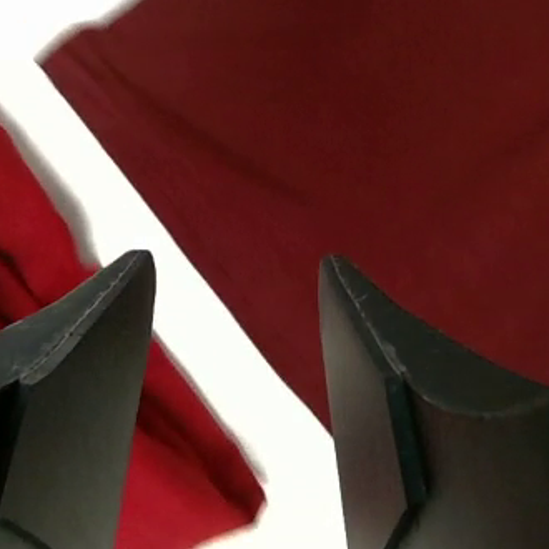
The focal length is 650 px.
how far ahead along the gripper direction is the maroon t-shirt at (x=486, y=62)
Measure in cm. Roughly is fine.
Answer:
9 cm.
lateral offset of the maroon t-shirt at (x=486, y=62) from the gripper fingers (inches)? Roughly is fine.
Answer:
Right 3 in.
